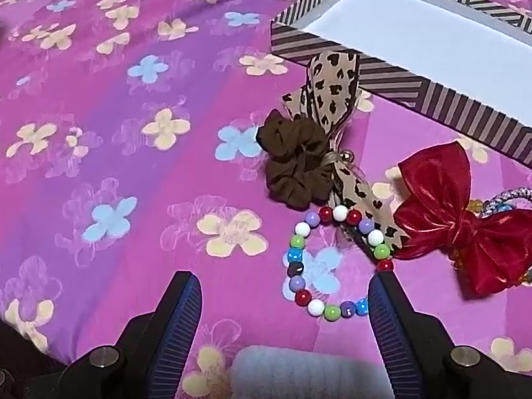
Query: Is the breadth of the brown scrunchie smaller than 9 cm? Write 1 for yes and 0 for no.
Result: 1
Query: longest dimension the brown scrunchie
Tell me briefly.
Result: Tip to tip, the brown scrunchie measures about 5.8 cm.
